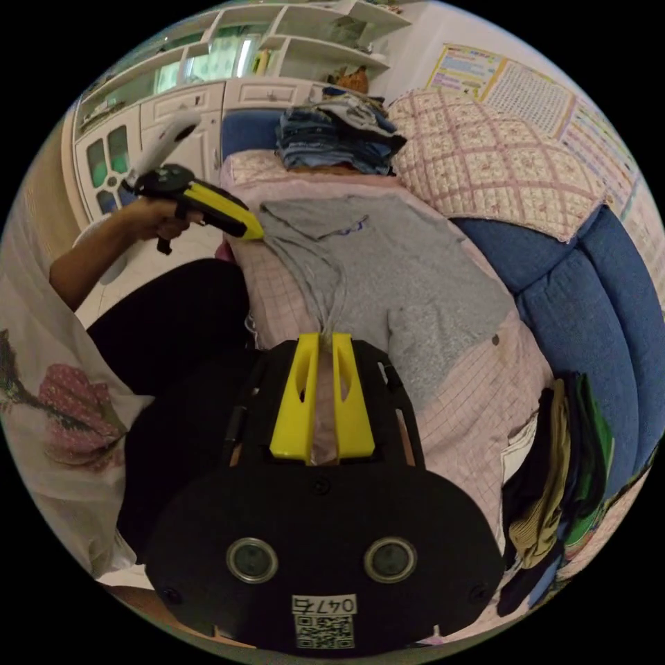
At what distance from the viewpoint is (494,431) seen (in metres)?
0.246

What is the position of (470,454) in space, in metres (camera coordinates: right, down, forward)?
(0.201, 0.173, 0.222)

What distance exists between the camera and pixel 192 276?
0.230 m

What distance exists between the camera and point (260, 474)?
0.047m

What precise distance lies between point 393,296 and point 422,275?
0.109 m

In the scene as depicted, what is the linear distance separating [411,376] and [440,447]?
0.358ft

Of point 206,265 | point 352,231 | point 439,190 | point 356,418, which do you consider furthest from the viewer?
point 439,190

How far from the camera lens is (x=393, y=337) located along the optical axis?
0.841 ft

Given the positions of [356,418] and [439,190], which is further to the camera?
[439,190]

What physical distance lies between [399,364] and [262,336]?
18.8 centimetres

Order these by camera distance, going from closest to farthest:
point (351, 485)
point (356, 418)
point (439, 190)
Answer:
point (351, 485) → point (356, 418) → point (439, 190)

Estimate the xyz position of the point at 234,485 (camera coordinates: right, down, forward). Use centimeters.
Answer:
(-2.9, 4.2, 4.3)

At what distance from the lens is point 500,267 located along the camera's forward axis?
467mm

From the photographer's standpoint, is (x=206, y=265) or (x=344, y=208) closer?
(x=206, y=265)

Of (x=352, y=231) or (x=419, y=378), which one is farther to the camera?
(x=352, y=231)

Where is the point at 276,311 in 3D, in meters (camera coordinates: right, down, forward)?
(-0.082, -0.038, 0.257)

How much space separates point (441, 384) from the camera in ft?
0.854

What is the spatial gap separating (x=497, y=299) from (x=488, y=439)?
37.9 centimetres

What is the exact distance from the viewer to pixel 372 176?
58.5 centimetres

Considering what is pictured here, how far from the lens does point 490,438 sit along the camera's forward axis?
23.9 centimetres

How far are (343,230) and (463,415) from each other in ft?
1.302

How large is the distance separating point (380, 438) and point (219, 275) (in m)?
0.294

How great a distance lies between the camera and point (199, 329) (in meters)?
0.214
